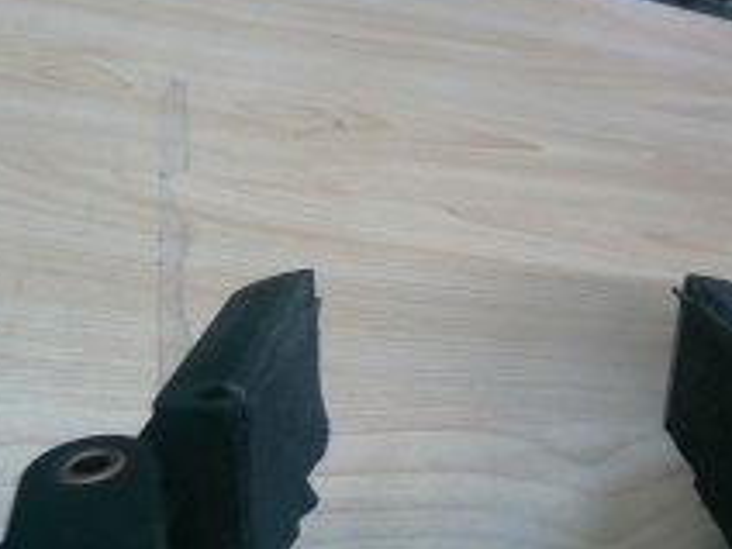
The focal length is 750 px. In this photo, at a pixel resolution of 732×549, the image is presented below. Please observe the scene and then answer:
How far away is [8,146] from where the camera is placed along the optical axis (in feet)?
0.796

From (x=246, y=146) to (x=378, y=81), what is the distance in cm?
8.3

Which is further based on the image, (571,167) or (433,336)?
(571,167)

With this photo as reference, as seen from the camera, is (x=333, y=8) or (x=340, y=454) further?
(x=333, y=8)

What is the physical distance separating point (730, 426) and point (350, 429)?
13.1cm

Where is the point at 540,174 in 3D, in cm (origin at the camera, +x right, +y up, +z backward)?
(7.4, 4.2, -31.3)

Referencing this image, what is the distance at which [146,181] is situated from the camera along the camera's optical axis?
24.8 centimetres

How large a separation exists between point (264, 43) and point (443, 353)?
0.169 m

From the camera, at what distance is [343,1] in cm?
37.1

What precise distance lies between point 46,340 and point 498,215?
0.165m

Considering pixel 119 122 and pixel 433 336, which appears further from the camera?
pixel 119 122

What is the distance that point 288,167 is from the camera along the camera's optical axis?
27.2 centimetres

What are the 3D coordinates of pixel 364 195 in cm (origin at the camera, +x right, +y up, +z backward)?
(0.0, 2.8, -27.3)

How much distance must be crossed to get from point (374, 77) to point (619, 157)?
11.9 cm

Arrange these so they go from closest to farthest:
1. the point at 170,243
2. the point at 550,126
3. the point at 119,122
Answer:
the point at 170,243
the point at 119,122
the point at 550,126

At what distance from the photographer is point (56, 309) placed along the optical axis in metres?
0.206

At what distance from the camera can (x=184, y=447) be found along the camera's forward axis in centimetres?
7.2

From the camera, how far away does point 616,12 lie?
46.6 cm

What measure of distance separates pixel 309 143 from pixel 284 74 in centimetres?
4.5

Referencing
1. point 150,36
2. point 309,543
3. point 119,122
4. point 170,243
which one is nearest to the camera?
point 309,543

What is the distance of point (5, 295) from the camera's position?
20.5 centimetres

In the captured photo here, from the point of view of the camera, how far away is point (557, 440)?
8.58 inches

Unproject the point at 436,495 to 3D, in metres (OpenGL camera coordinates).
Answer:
(0.019, -0.059, -0.195)
